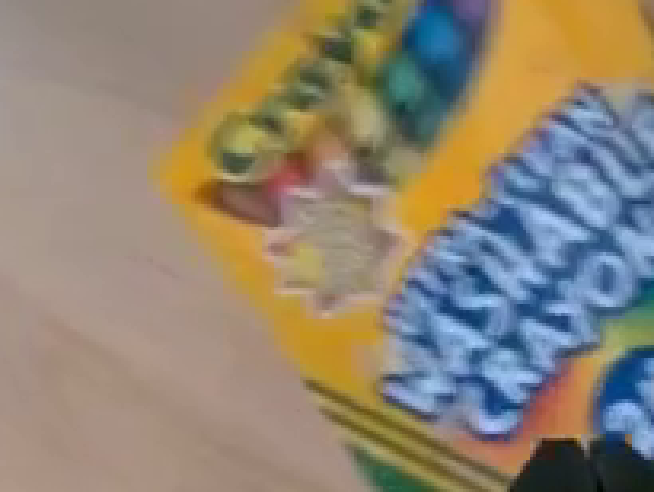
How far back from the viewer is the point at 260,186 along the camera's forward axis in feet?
0.530

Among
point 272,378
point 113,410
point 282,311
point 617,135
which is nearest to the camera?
point 617,135

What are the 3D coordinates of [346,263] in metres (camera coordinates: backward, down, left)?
(-0.150, 0.003, -0.003)

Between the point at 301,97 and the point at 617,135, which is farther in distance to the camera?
the point at 301,97

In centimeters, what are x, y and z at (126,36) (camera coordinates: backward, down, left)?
(-23.1, -4.4, 4.1)

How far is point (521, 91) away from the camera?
138 millimetres

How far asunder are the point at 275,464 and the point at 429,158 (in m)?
0.068

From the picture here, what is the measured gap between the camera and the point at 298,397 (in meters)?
0.184

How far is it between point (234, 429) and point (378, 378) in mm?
57

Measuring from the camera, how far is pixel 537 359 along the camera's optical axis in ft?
0.422

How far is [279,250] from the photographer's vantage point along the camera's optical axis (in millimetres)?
157

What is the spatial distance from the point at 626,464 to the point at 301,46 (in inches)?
3.60

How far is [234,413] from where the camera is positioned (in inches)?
7.58

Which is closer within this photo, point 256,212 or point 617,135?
point 617,135

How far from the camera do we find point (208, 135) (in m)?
0.170

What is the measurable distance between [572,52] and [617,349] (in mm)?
40

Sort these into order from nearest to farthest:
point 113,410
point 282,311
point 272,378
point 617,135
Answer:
point 617,135
point 282,311
point 272,378
point 113,410

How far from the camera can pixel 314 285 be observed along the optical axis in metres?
0.152

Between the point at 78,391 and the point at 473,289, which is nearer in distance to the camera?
the point at 473,289

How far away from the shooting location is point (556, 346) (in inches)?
5.01

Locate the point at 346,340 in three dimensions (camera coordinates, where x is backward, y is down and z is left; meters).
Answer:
(-0.147, 0.013, -0.003)

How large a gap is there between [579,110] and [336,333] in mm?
46

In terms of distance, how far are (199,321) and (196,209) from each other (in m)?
0.039
